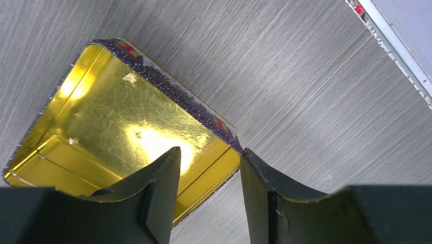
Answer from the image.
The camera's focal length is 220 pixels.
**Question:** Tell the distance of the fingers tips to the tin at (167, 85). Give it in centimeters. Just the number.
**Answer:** 6.9

